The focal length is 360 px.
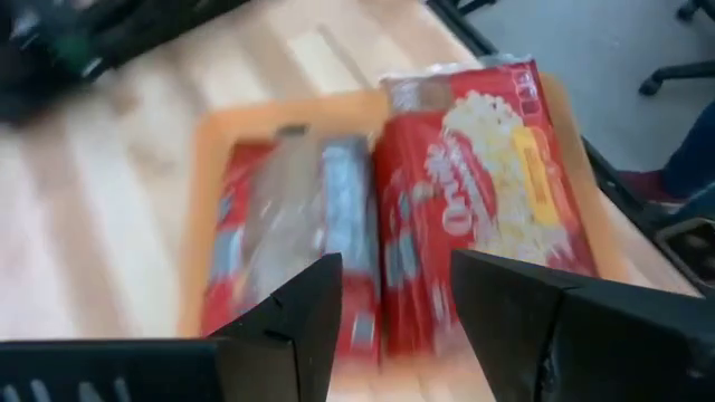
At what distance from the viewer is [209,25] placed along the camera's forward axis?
15.00 inches

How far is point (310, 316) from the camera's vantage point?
0.237 ft

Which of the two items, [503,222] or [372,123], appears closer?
[503,222]

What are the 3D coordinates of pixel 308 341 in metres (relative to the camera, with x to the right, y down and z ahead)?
(-0.010, 0.027, 0.072)

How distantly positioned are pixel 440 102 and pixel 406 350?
0.523ft

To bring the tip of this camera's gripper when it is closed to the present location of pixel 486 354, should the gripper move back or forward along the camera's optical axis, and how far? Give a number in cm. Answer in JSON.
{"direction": "back", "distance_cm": 2.9}

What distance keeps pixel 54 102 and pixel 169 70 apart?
119 mm

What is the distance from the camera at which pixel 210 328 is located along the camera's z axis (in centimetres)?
21.3

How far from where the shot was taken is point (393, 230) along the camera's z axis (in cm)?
22.9

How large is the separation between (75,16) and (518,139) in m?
0.40

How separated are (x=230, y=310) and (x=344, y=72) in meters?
0.23

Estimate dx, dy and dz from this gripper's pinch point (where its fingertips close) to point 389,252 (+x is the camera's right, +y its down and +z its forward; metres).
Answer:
(0.008, 0.011, 0.118)

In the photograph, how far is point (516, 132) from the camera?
234 millimetres

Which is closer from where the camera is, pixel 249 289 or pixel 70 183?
pixel 249 289

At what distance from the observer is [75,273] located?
11.71 inches

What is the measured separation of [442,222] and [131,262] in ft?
0.84

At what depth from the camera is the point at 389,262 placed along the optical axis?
0.23 metres

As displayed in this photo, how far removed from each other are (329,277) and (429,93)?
19.4cm

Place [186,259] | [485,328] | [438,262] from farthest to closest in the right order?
[186,259] > [438,262] > [485,328]

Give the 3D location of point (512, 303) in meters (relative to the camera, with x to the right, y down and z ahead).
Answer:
(0.028, 0.018, 0.065)

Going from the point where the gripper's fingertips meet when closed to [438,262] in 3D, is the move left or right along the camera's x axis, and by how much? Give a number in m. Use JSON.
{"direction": "right", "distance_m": 0.034}

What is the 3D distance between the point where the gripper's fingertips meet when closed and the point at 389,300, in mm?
116

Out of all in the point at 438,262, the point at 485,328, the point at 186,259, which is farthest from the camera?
the point at 186,259

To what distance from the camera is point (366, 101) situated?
0.32m

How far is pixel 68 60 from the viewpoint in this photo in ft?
1.11

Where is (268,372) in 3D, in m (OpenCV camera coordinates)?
(-0.014, 0.025, 0.054)
